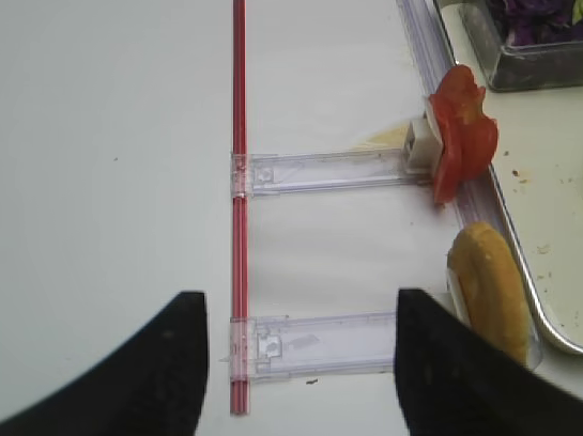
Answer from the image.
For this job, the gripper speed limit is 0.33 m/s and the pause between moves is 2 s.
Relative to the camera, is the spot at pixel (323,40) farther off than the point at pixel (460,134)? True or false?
true

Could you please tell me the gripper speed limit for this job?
0.33 m/s

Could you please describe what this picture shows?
Two dark gripper fingers reach over a pale surface with a thin red strip, two clear plastic strips, a red object and an orange-brown object beside a metal-edged tray, and part of a dark container at the top right.

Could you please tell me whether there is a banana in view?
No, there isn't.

